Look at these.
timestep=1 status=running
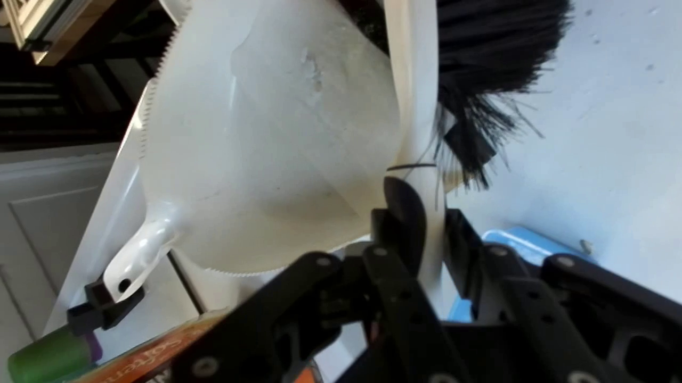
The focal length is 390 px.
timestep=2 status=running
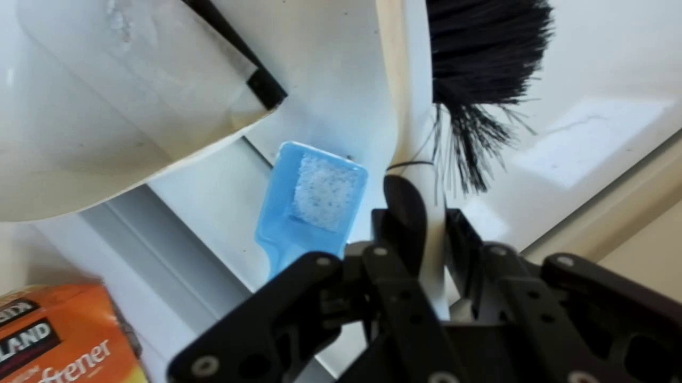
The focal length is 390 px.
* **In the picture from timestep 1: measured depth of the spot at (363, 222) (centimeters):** 26.7
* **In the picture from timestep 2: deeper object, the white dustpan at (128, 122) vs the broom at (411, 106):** white dustpan
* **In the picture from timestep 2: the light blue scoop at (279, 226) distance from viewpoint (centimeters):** 28.8
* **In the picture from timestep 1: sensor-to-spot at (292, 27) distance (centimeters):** 27.5
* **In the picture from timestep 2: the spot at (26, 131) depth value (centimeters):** 30.3
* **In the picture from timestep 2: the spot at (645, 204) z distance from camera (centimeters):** 28.0
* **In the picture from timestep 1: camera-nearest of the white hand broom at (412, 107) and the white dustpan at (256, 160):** white hand broom
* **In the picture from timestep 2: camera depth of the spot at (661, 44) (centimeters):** 26.0
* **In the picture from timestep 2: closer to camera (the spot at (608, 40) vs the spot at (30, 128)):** spot at (608, 40)
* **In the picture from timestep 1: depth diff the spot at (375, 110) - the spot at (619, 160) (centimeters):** 6.0
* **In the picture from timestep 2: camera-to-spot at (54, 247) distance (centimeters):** 33.6
